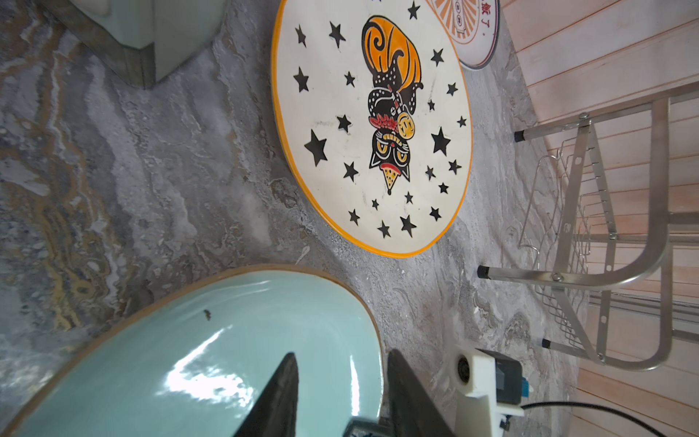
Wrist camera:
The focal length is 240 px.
Operator: After a top-bottom mirror of this image, would the part of the dish rack at pixel 559,276 sit in the left or right half?
A: left
B: right
Robot: B
Operator: Which way should I slide the picture under the crop box to centre the dish rack at pixel 559,276, left or right?
A: left
B: right
Robot: A
